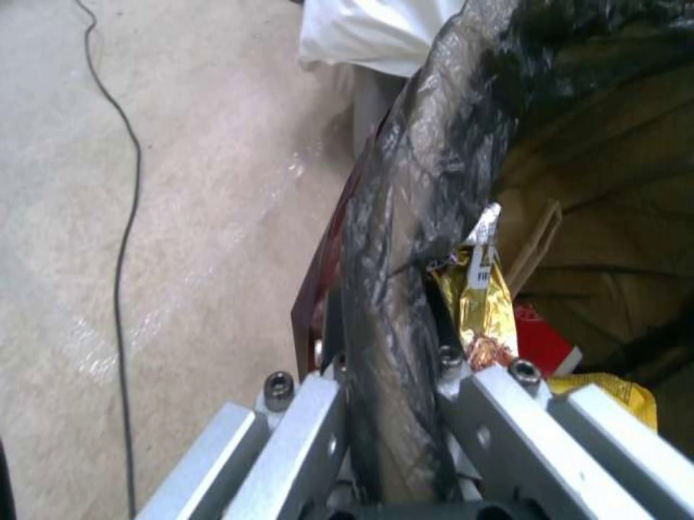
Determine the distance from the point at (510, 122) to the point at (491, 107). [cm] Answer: 1.4
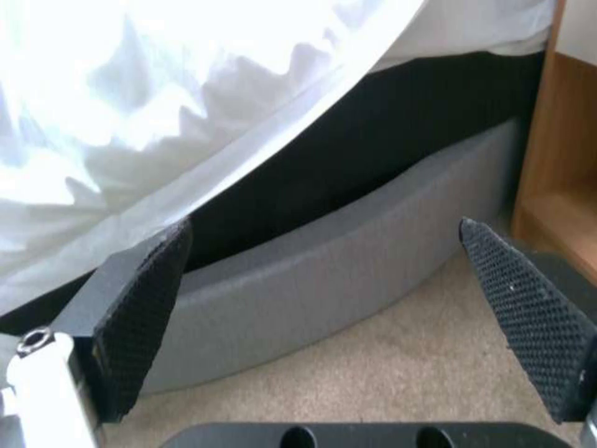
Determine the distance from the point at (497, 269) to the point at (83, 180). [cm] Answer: 37.6
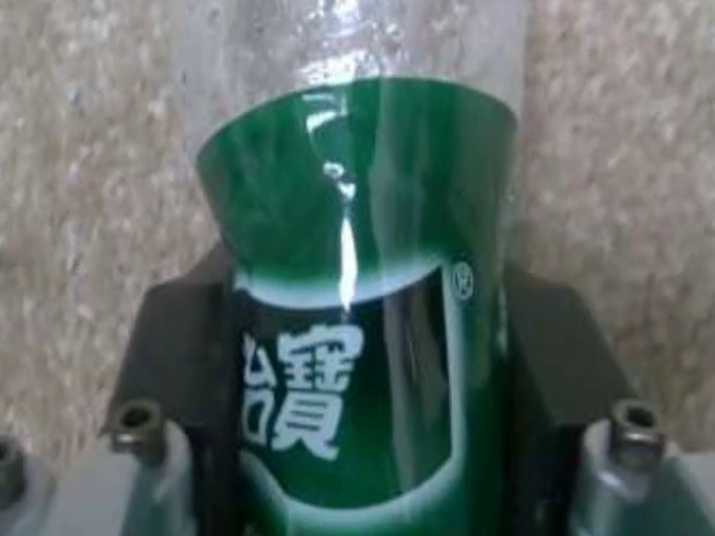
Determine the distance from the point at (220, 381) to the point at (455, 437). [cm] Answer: 3.2
